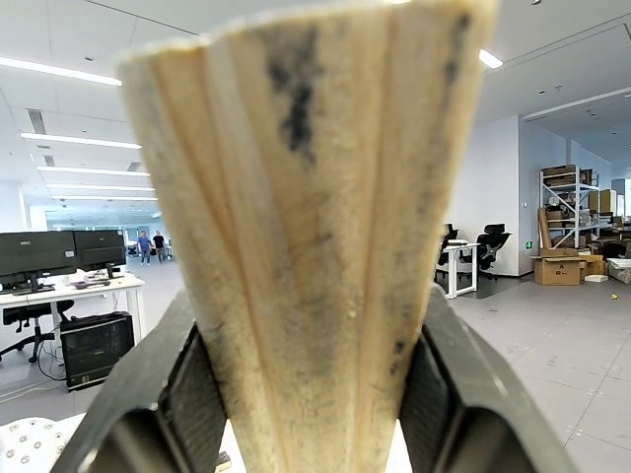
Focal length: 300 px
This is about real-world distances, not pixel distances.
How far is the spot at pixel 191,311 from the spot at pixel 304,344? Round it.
3 cm
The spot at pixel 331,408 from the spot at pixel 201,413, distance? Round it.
3 cm
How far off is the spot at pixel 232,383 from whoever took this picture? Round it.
7 cm
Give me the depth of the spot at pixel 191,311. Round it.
7 cm
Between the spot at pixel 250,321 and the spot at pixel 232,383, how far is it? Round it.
2 cm
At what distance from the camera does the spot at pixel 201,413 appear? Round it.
6 cm
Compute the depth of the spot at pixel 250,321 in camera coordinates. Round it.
6 cm
